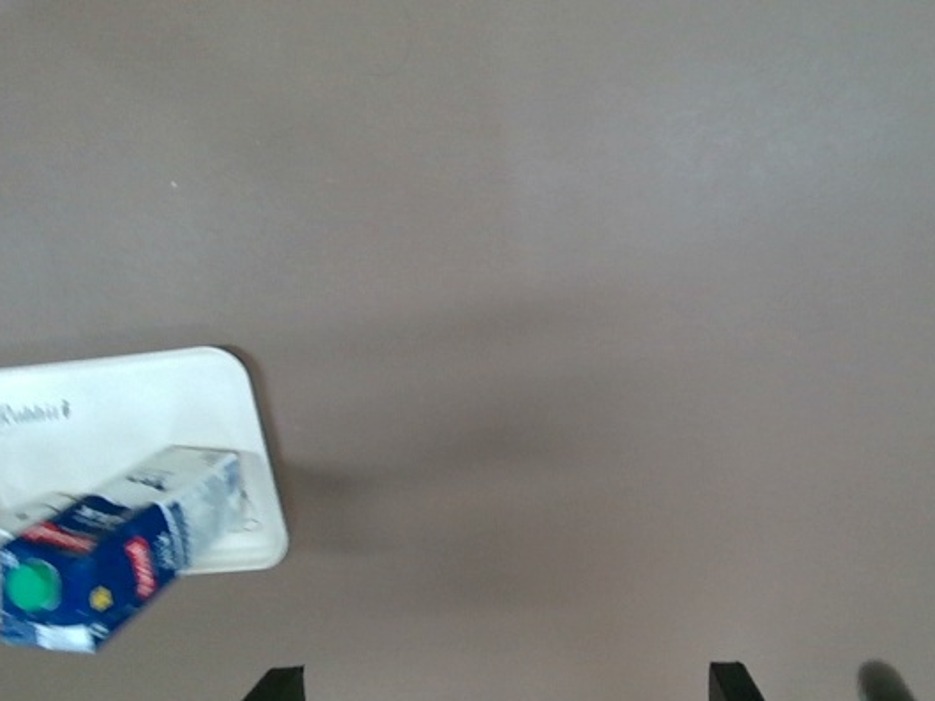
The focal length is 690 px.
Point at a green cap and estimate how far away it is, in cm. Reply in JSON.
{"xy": [32, 587], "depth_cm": 45.8}
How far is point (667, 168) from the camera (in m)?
0.539
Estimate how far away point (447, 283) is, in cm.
58.2
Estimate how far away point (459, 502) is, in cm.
63.9
